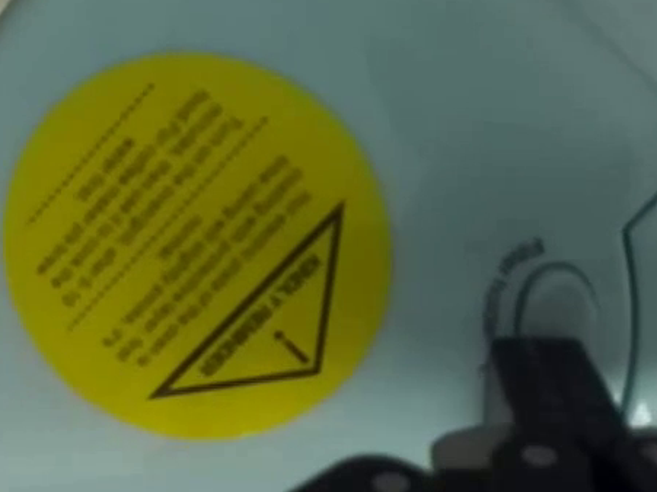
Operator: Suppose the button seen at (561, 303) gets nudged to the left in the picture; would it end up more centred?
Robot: yes
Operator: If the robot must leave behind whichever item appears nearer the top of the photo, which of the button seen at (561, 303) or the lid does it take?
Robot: the button
